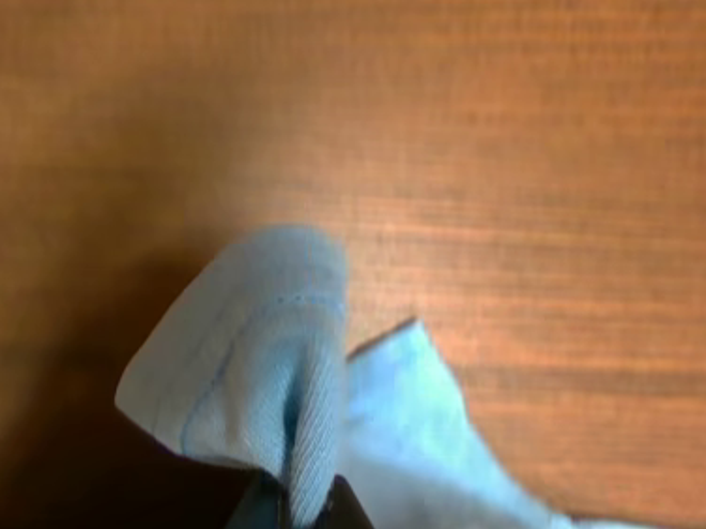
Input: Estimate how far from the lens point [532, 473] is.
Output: That's 21.5 centimeters.
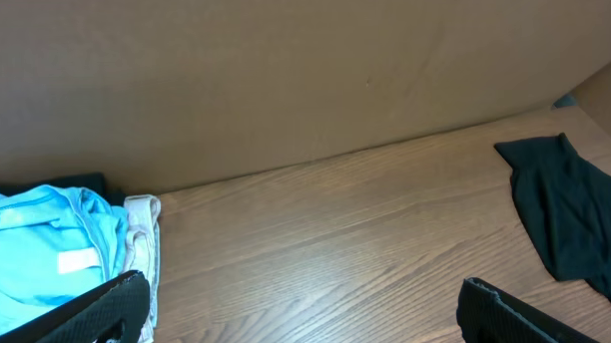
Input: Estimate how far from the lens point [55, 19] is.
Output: That's 28.2 centimeters.
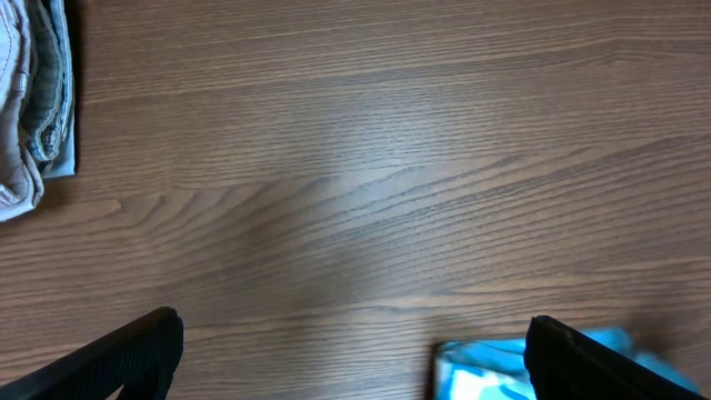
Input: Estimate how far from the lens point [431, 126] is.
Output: That's 34.0 centimeters.
